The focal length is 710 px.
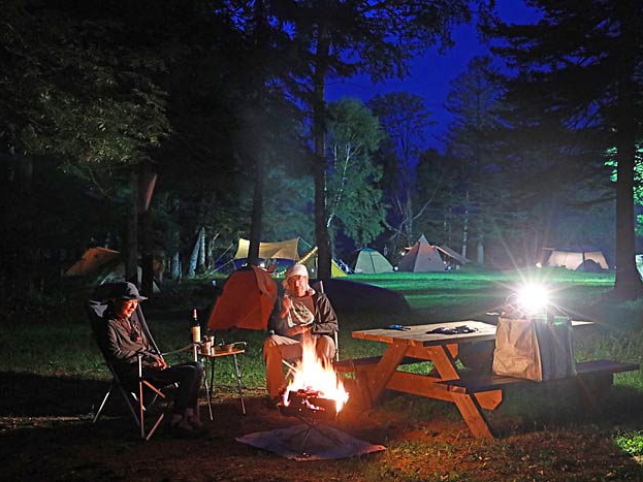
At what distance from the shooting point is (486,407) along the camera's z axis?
492 cm

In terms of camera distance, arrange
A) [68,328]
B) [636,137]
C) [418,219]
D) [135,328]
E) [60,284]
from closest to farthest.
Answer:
[135,328]
[68,328]
[636,137]
[60,284]
[418,219]

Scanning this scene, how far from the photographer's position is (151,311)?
46.7ft

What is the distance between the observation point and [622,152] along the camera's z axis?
1571cm

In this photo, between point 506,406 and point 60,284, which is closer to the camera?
point 506,406

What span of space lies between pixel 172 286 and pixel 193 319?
1666 centimetres

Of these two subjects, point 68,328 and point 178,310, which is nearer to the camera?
point 68,328

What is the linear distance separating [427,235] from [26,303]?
3405cm

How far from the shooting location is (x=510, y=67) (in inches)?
634

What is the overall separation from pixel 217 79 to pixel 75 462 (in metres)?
9.90

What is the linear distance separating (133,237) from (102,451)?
1134 cm

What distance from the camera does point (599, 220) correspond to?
4760 cm

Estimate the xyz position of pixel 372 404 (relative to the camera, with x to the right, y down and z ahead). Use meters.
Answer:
(0.40, 1.29, 5.61)

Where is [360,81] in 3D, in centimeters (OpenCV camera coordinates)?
(108, -439, 1942)

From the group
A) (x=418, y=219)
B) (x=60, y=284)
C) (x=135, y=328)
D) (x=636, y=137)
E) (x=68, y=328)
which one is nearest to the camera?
(x=135, y=328)

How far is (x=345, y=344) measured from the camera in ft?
30.4

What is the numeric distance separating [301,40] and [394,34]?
102 inches

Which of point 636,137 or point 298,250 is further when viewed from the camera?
point 298,250

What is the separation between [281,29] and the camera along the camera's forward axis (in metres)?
15.4

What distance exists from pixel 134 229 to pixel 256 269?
5109mm

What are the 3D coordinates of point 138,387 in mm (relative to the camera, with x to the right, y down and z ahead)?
(-1236, 992, 4793)

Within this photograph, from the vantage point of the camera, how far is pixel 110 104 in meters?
8.64

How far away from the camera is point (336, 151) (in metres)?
41.6
